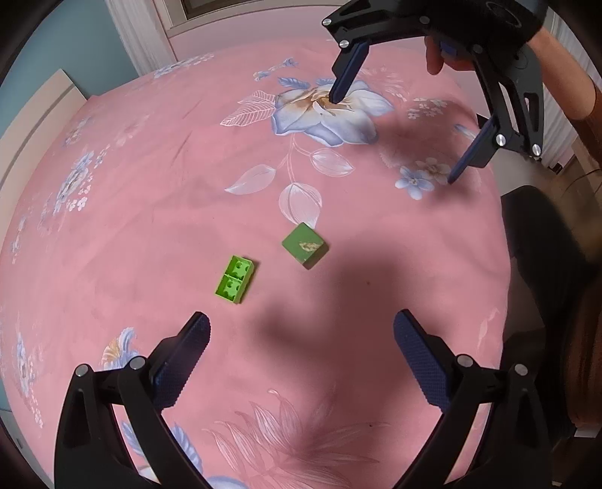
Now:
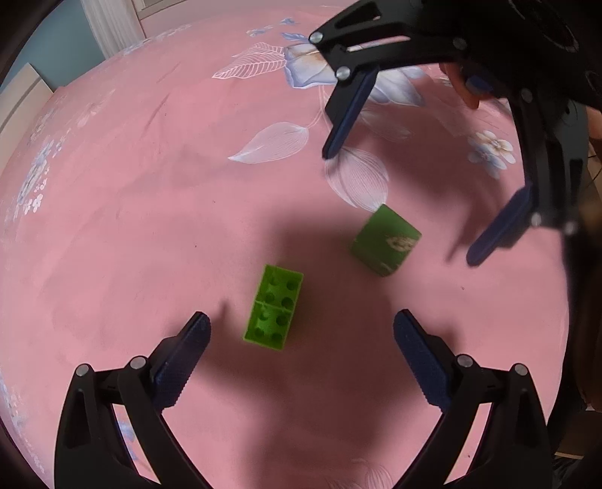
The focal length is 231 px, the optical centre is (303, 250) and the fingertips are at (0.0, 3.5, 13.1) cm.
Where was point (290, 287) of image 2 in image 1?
[245, 269]
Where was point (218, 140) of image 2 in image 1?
[221, 175]
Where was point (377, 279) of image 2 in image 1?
[304, 271]
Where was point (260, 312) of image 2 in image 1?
[227, 282]
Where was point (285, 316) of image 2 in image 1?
[240, 285]
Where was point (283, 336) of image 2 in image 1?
[237, 296]
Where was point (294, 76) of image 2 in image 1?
[278, 124]
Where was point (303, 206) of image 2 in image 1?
[263, 223]
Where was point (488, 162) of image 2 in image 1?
[415, 186]
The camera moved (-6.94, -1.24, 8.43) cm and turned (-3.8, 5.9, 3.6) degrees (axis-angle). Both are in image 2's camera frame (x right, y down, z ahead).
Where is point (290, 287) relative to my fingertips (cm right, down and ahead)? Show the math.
Match in image 1: (245, 269)
Lens distortion: small
With the camera's turn undone = (245, 269) rotated by (3.8, -5.9, -3.6) degrees = (220, 258)
Disparity in x = 220 - 290 = -70 px
Pixels from centre = 220 - 303 = -83 px
Depth = (focal length × move right - pixels from centre × move ahead) / disparity = (231 × (-6.94) - (-83) × 8.43) / (-70) = (-1603.14 - (-699.69)) / (-70) = -903.45 / (-70) = 12.9 cm
Right of the camera = (x - centre x) × depth / focal length = (290 - 303) × 12.9 / 231 = -0.7 cm
Down from the camera = (y - centre y) × depth / focal length = (287 - 250) × 12.9 / 231 = 2.1 cm
Offset = (right, down, depth) - fingertips = (-0.7, 2.1, 12.9) - (0.0, 3.5, 13.1) = (-0.7, -1.4, -0.2) cm
Between the fingers? maybe
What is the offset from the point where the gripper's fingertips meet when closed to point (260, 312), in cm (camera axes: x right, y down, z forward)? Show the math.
Match in image 1: (227, 282)
Lens distortion: small
With the camera's turn undone = (227, 282) rotated by (3.8, -5.9, -3.6) degrees = (202, 273)
Disparity in x = 202 - 260 = -58 px
Pixels from centre = 202 - 303 = -101 px
Depth = (focal length × move right - pixels from centre × move ahead) / disparity = (231 × (-6.94) - (-101) × 8.43) / (-58) = (-1603.14 - (-851.43)) / (-58) = -751.71 / (-58) = 13.0 cm
Right of the camera ≈ -2.5 cm
Down from the camera ≈ 3.6 cm
Offset = (right, down, depth) - fingertips = (-2.5, 3.6, 13.0) - (0.0, 3.5, 13.1) = (-2.5, 0.1, -0.1) cm
Between the fingers? maybe
